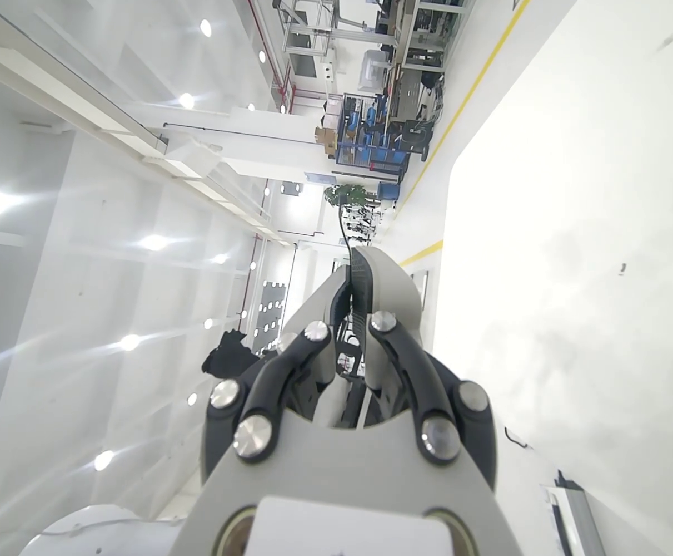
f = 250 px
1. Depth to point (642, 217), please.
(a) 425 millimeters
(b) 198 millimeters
b
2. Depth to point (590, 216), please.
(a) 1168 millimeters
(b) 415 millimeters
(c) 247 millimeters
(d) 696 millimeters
c
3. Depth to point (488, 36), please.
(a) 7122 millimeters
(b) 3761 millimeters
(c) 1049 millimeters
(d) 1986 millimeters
d
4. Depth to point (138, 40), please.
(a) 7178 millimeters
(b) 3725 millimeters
b
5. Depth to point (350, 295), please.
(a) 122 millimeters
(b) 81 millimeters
a
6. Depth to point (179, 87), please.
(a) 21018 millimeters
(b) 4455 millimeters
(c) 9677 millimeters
b
